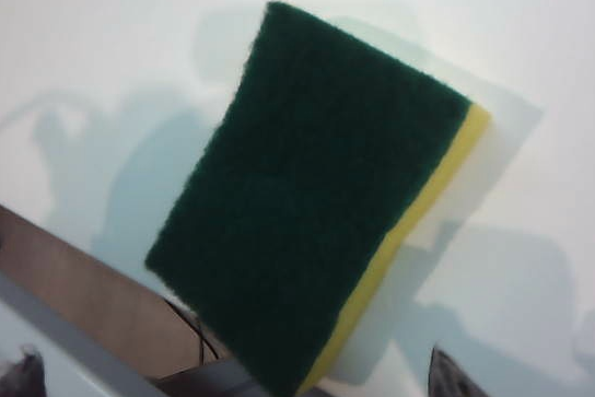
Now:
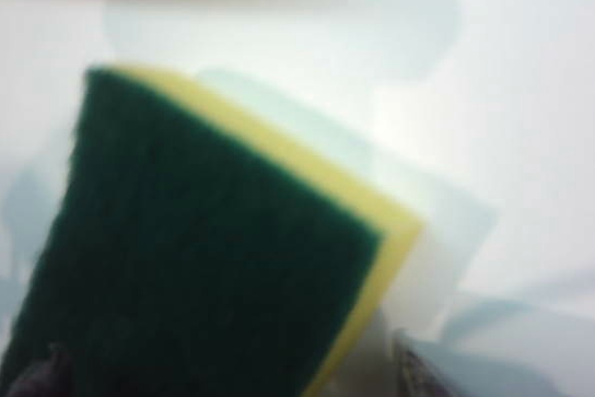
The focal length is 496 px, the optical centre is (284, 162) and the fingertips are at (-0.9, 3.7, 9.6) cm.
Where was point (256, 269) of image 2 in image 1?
[378, 129]
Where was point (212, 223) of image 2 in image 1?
[348, 102]
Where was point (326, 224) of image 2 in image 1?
[432, 94]
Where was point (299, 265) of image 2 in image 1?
[410, 124]
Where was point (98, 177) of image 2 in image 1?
[266, 76]
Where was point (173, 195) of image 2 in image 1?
[321, 85]
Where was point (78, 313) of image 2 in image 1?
[237, 171]
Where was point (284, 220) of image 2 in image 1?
[402, 95]
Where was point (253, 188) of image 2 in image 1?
[381, 77]
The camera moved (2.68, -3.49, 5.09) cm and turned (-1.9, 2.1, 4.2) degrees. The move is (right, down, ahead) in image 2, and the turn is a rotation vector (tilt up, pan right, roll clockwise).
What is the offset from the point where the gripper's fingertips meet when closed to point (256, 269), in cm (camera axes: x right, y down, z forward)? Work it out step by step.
In image 1: (378, 129)
Lens distortion: small
With the camera's turn undone = (378, 129) rotated by (1.9, -2.1, -4.2) degrees = (356, 107)
Shift in y = 107 - 269 = -162 px
Pixels from centre = 107 - 162 = -55 px
Depth = (focal length * move down - pixels from centre * move ahead) / shift = (496 * (-3.49) - (-55) * 5.09) / (-162) = (-1731.04 - (-279.95)) / (-162) = -1451.09 / (-162) = 9.0 cm
Right of the camera = (x - centre x) * depth / focal length = (256 - 284) * 9.0 / 496 = -0.5 cm
Down from the camera = (y - centre y) * depth / focal length = (269 - 162) * 9.0 / 496 = 1.9 cm
From the fingertips = (right, down, depth) - fingertips = (-0.5, 1.9, 9.0) - (-0.9, 3.7, 9.6) = (0.4, -1.8, -0.6) cm
Between the fingers? no
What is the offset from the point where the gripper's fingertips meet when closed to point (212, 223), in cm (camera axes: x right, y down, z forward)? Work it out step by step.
In image 1: (348, 102)
Lens distortion: small
With the camera's turn undone = (348, 102) rotated by (1.9, -2.1, -4.2) degrees = (325, 82)
Shift in y = 82 - 223 = -141 px
Pixels from centre = 82 - 162 = -80 px
Depth = (focal length * move down - pixels from centre * move ahead) / shift = (496 * (-3.49) - (-80) * 5.09) / (-141) = (-1731.04 - (-407.2)) / (-141) = -1323.84 / (-141) = 9.4 cm
Right of the camera = (x - centre x) * depth / focal length = (212 - 284) * 9.4 / 496 = -1.4 cm
Down from the camera = (y - centre y) * depth / focal length = (223 - 162) * 9.4 / 496 = 1.2 cm
From the fingertips = (right, down, depth) - fingertips = (-1.4, 1.2, 9.4) - (-0.9, 3.7, 9.6) = (-0.5, -2.5, -0.2) cm
Between the fingers? no
